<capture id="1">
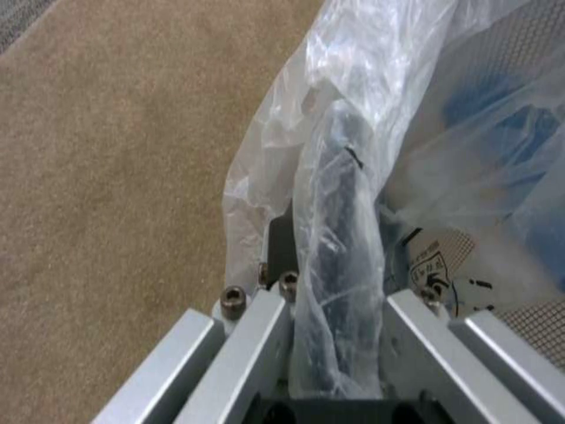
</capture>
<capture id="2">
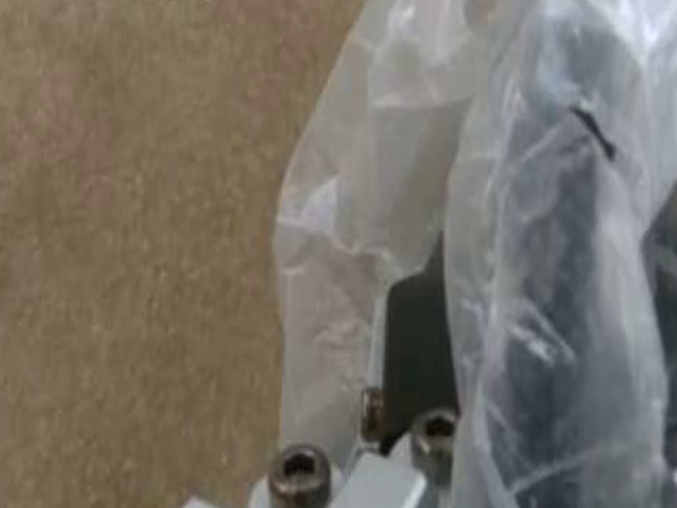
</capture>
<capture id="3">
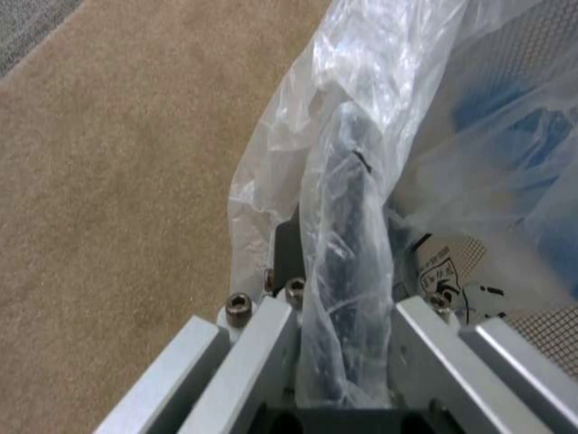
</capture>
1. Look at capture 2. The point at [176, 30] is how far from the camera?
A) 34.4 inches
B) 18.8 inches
B) 18.8 inches
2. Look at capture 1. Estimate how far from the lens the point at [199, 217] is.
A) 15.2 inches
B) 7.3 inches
A) 15.2 inches
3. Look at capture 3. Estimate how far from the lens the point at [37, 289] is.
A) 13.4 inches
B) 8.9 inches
A) 13.4 inches
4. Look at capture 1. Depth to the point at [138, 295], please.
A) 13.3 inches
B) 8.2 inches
A) 13.3 inches
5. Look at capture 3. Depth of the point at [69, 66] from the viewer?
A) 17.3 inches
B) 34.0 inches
A) 17.3 inches
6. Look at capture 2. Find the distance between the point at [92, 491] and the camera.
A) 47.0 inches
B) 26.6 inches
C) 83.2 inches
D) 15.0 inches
D) 15.0 inches
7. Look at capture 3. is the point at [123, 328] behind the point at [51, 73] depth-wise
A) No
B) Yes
A) No
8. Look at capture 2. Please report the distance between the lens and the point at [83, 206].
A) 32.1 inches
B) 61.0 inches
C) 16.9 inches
C) 16.9 inches
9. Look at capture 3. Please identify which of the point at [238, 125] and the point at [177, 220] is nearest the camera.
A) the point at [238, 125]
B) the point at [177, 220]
B) the point at [177, 220]
